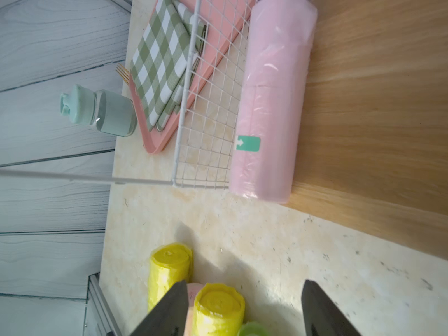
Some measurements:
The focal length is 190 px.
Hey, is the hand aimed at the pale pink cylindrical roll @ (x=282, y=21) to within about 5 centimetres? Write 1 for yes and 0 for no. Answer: 0
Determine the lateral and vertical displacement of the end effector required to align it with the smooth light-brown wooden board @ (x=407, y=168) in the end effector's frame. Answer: 9.9 centimetres to the right / 4.1 centimetres up
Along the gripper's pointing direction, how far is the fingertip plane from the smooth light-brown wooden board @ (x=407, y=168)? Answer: 4.5 centimetres
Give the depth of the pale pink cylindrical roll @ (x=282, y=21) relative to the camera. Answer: 12.0 centimetres
